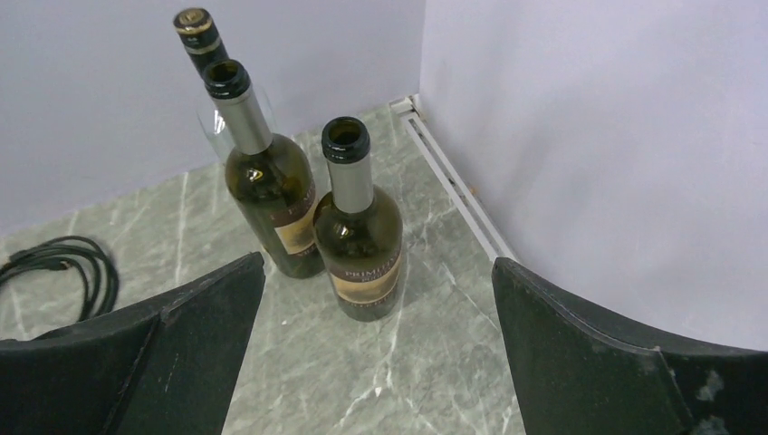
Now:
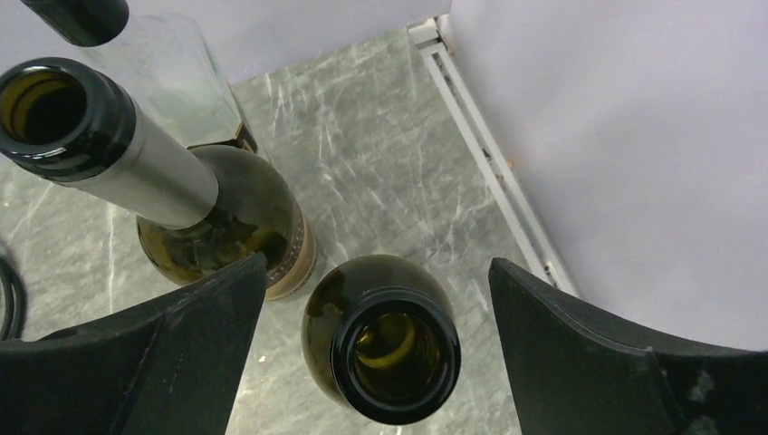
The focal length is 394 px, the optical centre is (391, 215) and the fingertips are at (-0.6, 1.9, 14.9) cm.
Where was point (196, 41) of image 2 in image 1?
[264, 98]
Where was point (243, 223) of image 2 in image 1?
[280, 165]
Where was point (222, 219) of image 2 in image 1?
[269, 158]
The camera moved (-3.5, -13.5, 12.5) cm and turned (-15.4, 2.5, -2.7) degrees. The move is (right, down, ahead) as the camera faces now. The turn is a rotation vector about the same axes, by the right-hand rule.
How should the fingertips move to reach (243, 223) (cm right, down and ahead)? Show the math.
Match in image 1: (280, 165)
Lens distortion: small
Corrected for the turn = (280, 165) rotated by (15.4, -2.5, 2.7) degrees = (257, 43)
Parallax in y = 43 - 223 = -180 px
Pixels from centre = 43 - 215 = -172 px
Depth = (focal length * move down - pixels from centre * move ahead) / parallax = (394 * (-13.5) - (-172) * 12.5) / (-180) = (-5319 - (-2150)) / (-180) = -3169 / (-180) = 17.6 cm
Right of the camera = (x - centre x) * depth / focal length = (243 - 391) * 17.6 / 394 = -6.6 cm
Down from the camera = (y - centre y) * depth / focal length = (223 - 215) * 17.6 / 394 = 0.4 cm
Offset = (right, down, depth) - fingertips = (-6.6, 0.4, 17.6) - (-0.6, 1.9, 14.9) = (-6.0, -1.5, 2.7) cm
Is that point where the fingertips would close? no
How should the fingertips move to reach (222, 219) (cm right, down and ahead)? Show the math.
Match in image 1: (269, 158)
Lens distortion: small
Corrected for the turn = (269, 158) rotated by (15.4, -2.5, 2.7) degrees = (245, 34)
Parallax in y = 34 - 219 = -185 px
Pixels from centre = 34 - 215 = -181 px
Depth = (focal length * move down - pixels from centre * move ahead) / parallax = (394 * (-13.5) - (-181) * 12.5) / (-185) = (-5319 - (-2262.5)) / (-185) = -3056.5 / (-185) = 16.5 cm
Right of the camera = (x - centre x) * depth / focal length = (222 - 391) * 16.5 / 394 = -7.1 cm
Down from the camera = (y - centre y) * depth / focal length = (219 - 215) * 16.5 / 394 = 0.2 cm
Offset = (right, down, depth) - fingertips = (-7.1, 0.2, 16.5) - (-0.6, 1.9, 14.9) = (-6.5, -1.7, 1.6) cm
Is that point where the fingertips would close? no
